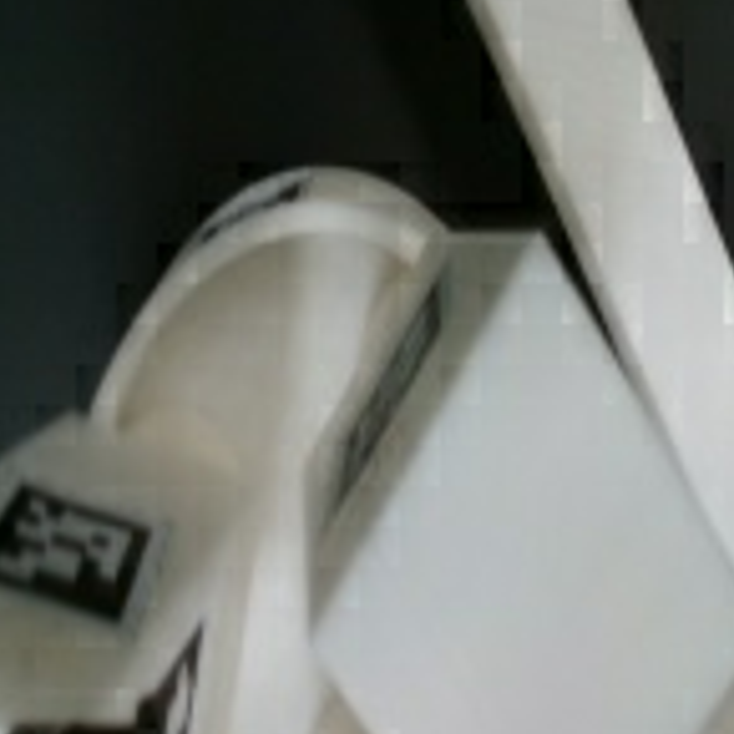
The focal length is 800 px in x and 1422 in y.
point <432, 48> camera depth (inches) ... 6.7
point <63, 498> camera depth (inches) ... 5.2
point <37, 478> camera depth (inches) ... 5.3
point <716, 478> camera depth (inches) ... 6.1
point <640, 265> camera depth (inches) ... 5.8
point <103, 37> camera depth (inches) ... 6.7
